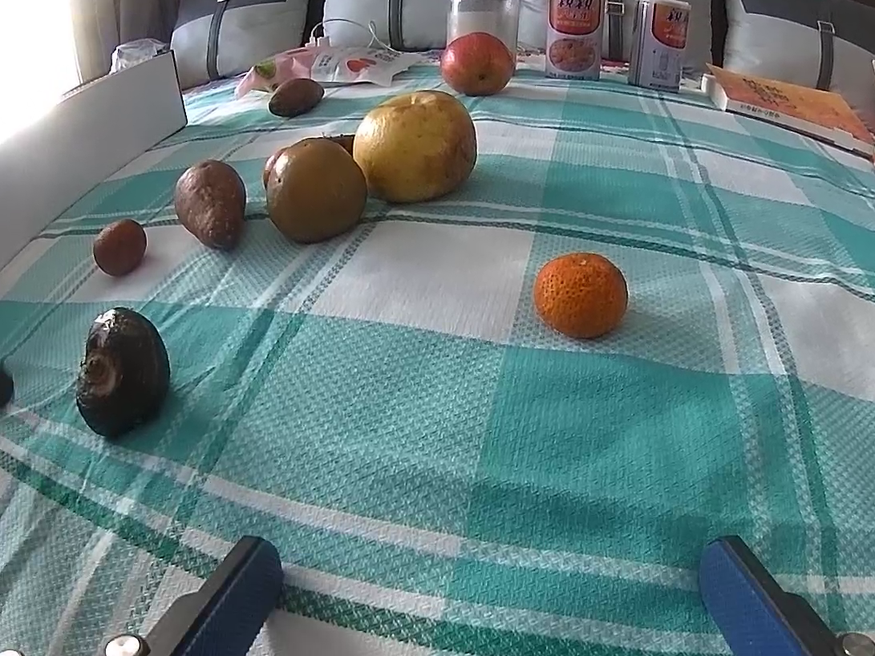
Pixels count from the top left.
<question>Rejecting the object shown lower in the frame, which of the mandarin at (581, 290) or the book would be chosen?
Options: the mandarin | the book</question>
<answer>the book</answer>
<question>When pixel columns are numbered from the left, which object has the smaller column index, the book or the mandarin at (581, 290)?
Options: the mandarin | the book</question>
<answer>the mandarin</answer>
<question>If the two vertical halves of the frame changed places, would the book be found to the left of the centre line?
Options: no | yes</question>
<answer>yes</answer>
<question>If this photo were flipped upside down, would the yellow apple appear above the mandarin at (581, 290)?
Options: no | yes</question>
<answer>no</answer>
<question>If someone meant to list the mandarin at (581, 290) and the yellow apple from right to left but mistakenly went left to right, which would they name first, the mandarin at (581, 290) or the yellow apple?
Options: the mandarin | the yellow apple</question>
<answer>the yellow apple</answer>
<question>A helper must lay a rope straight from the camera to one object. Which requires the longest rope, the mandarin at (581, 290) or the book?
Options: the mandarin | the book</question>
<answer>the book</answer>
